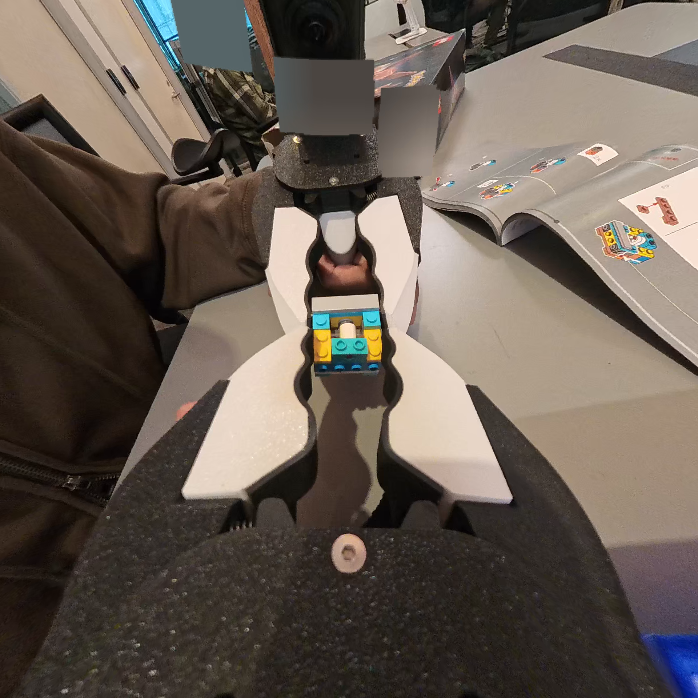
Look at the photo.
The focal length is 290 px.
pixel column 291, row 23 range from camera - 12.6 cm
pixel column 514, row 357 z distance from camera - 18.6 cm
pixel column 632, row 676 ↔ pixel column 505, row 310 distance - 19.8 cm
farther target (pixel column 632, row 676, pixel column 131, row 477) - pixel column 131, row 477
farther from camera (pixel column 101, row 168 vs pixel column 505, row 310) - pixel column 101, row 168
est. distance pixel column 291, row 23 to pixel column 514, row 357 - 20.4 cm
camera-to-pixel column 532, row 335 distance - 19.2 cm
